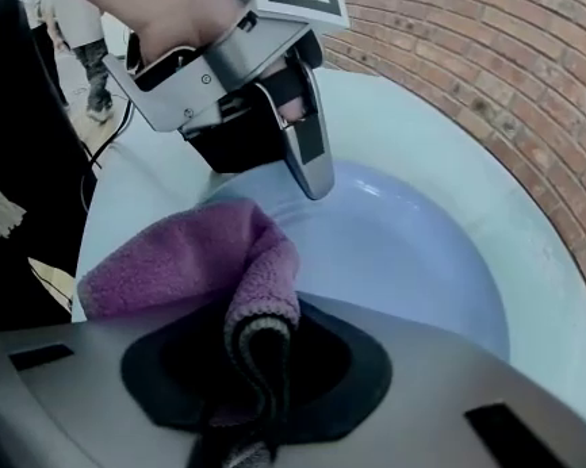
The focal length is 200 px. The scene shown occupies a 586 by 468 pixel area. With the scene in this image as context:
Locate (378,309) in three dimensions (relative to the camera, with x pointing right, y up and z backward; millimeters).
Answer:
(62, -56, -148)

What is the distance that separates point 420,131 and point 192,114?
441mm

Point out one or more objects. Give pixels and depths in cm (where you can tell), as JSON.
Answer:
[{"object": "cloth", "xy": [199, 267]}, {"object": "plate", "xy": [399, 252], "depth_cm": 17.4}]

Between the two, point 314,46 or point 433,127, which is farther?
point 433,127

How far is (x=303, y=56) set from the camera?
8.8cm

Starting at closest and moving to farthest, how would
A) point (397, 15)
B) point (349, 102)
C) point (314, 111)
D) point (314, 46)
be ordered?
point (314, 46) < point (314, 111) < point (349, 102) < point (397, 15)

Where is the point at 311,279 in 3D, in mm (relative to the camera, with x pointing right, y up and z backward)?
(14, -33, -150)

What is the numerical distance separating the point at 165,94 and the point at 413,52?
815 mm

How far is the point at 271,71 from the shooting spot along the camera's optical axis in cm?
9.2

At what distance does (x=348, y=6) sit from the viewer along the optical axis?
562 millimetres

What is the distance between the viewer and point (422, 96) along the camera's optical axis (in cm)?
52.6

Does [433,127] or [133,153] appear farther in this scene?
[433,127]

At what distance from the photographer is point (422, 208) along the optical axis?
177 millimetres

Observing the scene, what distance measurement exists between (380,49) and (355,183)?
0.80 metres

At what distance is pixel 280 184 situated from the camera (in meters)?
0.16

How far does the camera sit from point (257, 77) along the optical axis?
0.09 meters

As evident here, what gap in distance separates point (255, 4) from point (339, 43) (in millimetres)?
1061

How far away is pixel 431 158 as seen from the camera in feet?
0.98
